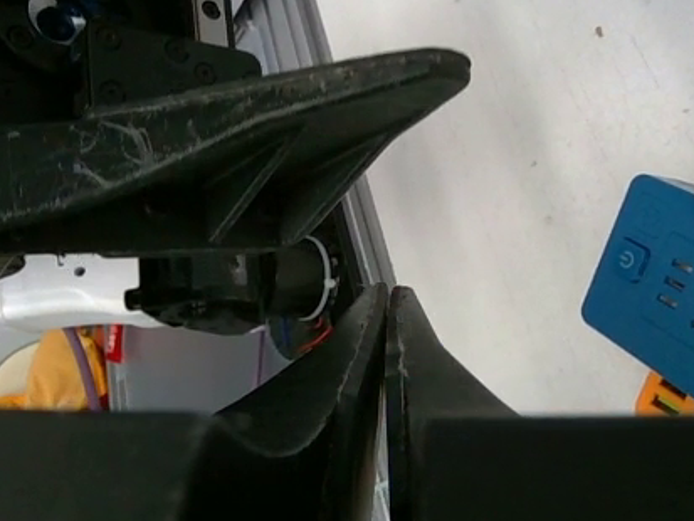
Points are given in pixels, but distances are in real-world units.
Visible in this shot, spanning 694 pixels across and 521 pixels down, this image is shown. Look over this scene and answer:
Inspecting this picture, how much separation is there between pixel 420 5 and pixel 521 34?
0.10 meters

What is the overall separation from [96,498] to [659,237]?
0.21 metres

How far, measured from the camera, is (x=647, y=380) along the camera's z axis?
0.901 feet

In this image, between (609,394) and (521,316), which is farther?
(521,316)

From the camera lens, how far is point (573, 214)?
34.6 centimetres

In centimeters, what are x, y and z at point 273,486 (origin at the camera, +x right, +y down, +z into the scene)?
(-0.5, 1.6, 4.8)

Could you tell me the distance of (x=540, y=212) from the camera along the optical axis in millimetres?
365

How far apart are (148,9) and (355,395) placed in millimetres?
154

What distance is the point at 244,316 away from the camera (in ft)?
1.48

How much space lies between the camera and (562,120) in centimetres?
35.5

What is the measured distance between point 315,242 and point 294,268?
3.4cm

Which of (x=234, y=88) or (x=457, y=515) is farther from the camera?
(x=234, y=88)

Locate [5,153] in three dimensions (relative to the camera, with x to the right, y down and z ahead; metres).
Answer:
(-0.066, -0.021, 0.133)

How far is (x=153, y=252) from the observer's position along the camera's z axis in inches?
6.30

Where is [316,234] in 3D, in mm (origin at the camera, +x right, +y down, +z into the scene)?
(-22, -21, 516)

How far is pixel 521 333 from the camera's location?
1.222ft

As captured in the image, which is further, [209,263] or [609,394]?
[209,263]

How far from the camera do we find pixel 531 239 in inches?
14.55

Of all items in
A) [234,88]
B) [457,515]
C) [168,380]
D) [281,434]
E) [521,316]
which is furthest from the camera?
[168,380]

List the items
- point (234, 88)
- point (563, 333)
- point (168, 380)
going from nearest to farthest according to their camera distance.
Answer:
1. point (234, 88)
2. point (563, 333)
3. point (168, 380)

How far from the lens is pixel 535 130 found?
371 mm

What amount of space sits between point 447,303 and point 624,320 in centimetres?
20.2

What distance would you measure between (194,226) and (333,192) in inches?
1.39
